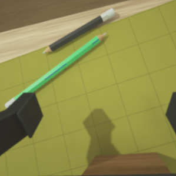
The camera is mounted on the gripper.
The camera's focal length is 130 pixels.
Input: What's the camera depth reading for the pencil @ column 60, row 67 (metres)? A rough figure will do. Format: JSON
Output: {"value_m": 0.16}
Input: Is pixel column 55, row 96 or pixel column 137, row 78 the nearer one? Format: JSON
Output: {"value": "pixel column 137, row 78"}
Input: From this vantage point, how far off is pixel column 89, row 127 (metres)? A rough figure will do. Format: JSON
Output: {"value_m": 0.15}
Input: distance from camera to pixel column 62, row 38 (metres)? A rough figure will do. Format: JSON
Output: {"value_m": 0.17}
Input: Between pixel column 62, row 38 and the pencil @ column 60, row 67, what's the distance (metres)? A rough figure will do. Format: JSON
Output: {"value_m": 0.04}
